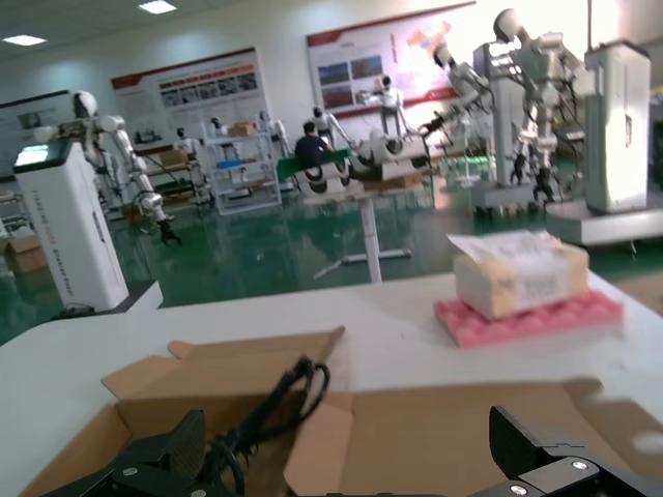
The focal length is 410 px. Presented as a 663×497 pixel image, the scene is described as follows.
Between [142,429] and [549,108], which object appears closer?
[142,429]

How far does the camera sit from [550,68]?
82.33 inches

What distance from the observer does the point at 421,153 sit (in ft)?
6.290

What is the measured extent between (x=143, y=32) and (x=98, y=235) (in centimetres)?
470.6

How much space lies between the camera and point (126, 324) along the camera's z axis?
877mm

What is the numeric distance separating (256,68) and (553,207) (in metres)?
4.756

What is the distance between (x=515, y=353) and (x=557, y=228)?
213.5 centimetres

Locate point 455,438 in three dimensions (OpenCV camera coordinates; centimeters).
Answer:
(11.4, 17.5, 37.6)

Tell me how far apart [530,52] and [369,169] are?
112.1 cm

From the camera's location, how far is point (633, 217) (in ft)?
6.775

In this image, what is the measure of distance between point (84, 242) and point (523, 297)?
2.412 metres

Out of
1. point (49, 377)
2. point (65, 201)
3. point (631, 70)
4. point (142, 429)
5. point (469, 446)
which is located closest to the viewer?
point (469, 446)

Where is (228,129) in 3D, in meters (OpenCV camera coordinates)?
(-1.541, -1.774, 5.963)

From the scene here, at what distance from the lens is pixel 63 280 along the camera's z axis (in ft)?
7.631

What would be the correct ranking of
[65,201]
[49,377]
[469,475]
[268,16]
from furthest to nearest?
[268,16], [65,201], [49,377], [469,475]

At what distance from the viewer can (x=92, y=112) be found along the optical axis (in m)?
2.742

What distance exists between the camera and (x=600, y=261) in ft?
6.834

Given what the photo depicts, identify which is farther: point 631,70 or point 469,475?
point 631,70

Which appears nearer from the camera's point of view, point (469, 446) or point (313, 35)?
point (469, 446)

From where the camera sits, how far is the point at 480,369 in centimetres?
50.1

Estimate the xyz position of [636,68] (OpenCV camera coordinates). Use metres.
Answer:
(1.537, -0.920, 2.032)

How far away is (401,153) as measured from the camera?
6.160ft

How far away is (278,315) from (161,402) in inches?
12.78
